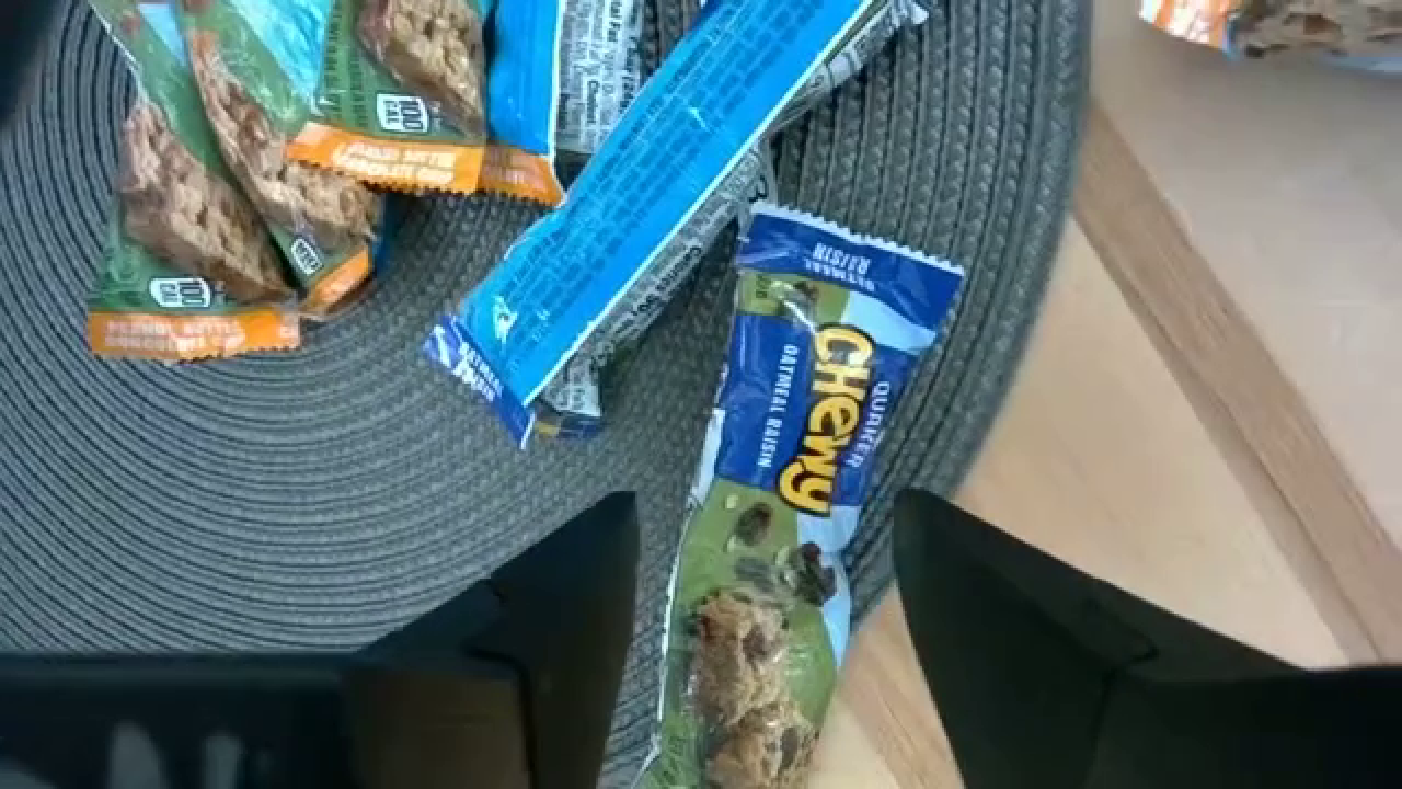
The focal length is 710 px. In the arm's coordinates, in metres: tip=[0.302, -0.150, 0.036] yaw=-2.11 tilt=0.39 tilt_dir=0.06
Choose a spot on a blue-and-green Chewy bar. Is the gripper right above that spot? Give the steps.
Blue-and-green Chewy bar: pixel (783, 527)
Where the gripper would land: (789, 502)
Gap right in the picture ≈ -0.001 m
Gap up in the picture ≈ -0.005 m
Picture right, in the arm's axes = (cos(yaw), sin(yaw)) = (cos(-2.11), sin(-2.11)) = (-0.513, -0.858)
Picture up, in the arm's axes = (-sin(yaw), cos(yaw)) = (0.858, -0.513)
Move = gap right × picture right + gap up × picture up = -0.001 × (-0.513, -0.858) + (-0.005) × (0.858, -0.513) = (-0.004, 0.003) m
Target = tip + move = (0.302, -0.150) + (-0.004, 0.003) = (0.298, -0.147) m
Length of the move = √((-0.004)² + 0.003²) = 0.005 m
Lined up (within 0.02 m)? 0.005 < 0.02, so yes
